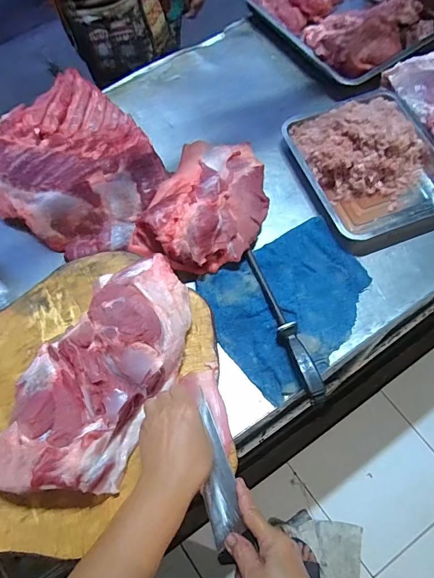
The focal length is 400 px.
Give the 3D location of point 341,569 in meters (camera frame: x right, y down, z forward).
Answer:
(0.353, 0.791, 0.983)

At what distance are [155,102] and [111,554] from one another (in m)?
0.864

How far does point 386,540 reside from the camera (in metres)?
1.029

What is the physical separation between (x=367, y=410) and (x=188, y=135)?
3.082 feet

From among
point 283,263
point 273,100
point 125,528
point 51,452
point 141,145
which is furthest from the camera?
point 273,100

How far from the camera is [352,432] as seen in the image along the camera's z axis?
117.9cm

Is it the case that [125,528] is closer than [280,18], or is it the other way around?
[125,528]

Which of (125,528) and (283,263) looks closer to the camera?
(125,528)

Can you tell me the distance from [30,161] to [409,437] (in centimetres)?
123.6

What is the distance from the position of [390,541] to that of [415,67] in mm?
1183

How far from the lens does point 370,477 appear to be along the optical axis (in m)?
1.115

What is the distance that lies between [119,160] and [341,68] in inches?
19.57

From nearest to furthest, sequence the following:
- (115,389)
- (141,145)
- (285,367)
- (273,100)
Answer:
(115,389) → (285,367) → (141,145) → (273,100)

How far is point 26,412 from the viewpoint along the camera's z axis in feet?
1.450

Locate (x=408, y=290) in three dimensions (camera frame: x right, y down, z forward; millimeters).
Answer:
(334, 10, 689)

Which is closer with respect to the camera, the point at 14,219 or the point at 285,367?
the point at 285,367

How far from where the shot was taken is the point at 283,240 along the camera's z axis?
2.436 ft

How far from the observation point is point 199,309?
0.580 meters

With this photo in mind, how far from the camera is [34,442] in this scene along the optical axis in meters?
0.427

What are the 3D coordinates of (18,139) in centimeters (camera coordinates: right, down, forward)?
(-36.6, -26.3, 80.1)

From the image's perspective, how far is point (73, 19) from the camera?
1.178m

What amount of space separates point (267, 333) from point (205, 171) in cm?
31.6

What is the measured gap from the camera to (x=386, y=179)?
2.590ft
